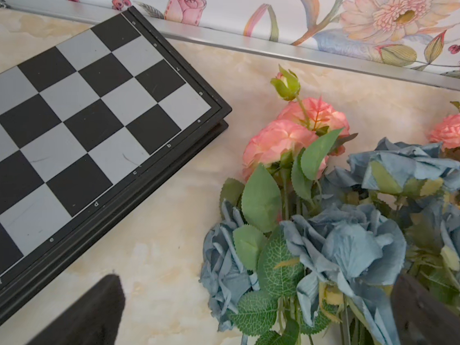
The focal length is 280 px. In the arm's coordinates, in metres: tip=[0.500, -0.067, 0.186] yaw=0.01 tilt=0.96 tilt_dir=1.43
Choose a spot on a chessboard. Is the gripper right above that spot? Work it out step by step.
Chessboard: at (39, 150)
Where the gripper would land: (226, 288)
Offset right in the image ≈ -0.154 m
Offset up in the image ≈ 0.095 m
Image right, in the arm's axes = (cos(yaw), sin(yaw)) = (cos(0.01), sin(0.01)) = (1.000, 0.010)
Image up, in the arm's axes = (-sin(yaw), cos(yaw)) = (-0.010, 1.000)
Move = offset right * image right + offset up * image up = -0.154 * (1.000, 0.010) + 0.095 * (-0.010, 1.000) = (-0.155, 0.093) m
Goal = tip + move = (0.500, -0.067) + (-0.155, 0.093) = (0.345, 0.026) m
Length of the move = sqrt((-0.155)^2 + 0.093^2) = 0.181 m
Lined up (within 0.02 m)? 0.181 >= 0.02, so no
